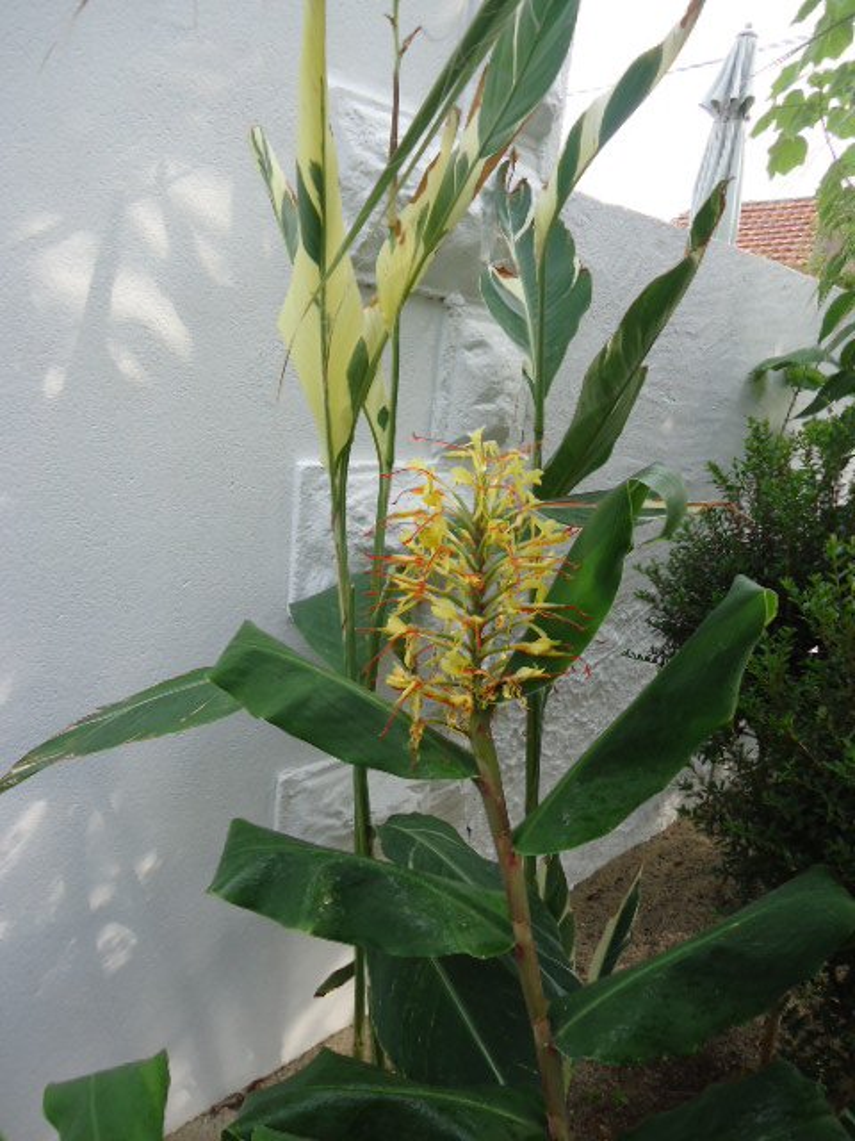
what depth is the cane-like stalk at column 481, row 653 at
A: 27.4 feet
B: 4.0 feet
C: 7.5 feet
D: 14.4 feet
B
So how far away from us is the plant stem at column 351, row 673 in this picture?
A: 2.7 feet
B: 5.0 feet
B
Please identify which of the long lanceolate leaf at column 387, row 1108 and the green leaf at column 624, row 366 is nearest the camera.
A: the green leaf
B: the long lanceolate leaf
B
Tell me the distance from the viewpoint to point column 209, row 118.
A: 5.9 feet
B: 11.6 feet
A
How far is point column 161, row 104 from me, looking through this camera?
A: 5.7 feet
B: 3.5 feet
A
